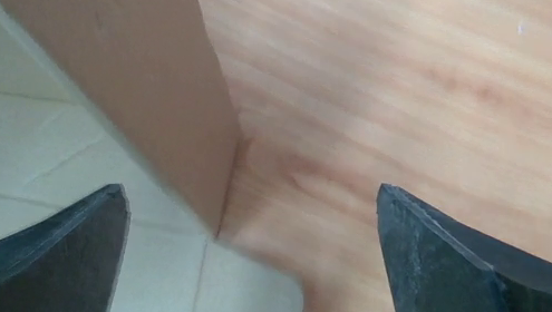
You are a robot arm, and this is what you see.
Tell me how far into the scene the point at x=476, y=1 sits, measured from the camera. I need it in millimetres.
265 mm

I want to know how far the point at x=400, y=99 is from the camera. I need it in millimetres.
256 mm

Give the depth of the point at x=432, y=213 relative to the camera. I need it in millimetres.
118 mm

Does the camera see the point at x=37, y=17 at a greater distance than the point at x=158, y=276? Answer yes or no.
no

Depth of the point at x=36, y=291 from the viewer, in millimetres?
89 mm

If I drew a straight line from the point at x=37, y=17 to the point at x=432, y=213, how long would it be, in millimetres?
96 mm

Give the depth of the point at x=61, y=193 relative to the camera. I need it in millimetres.
262 mm

